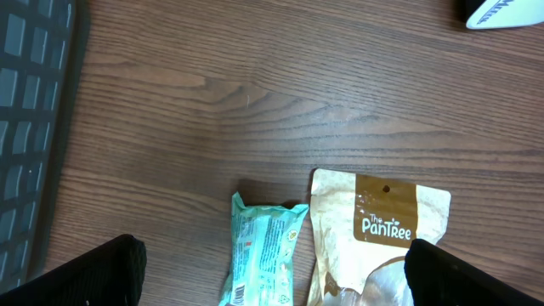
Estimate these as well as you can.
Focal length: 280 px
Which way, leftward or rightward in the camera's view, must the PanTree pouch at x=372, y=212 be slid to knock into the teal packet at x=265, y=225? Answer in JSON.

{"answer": "leftward"}

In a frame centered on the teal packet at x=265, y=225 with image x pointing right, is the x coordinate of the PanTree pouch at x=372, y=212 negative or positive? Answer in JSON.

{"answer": "positive"}

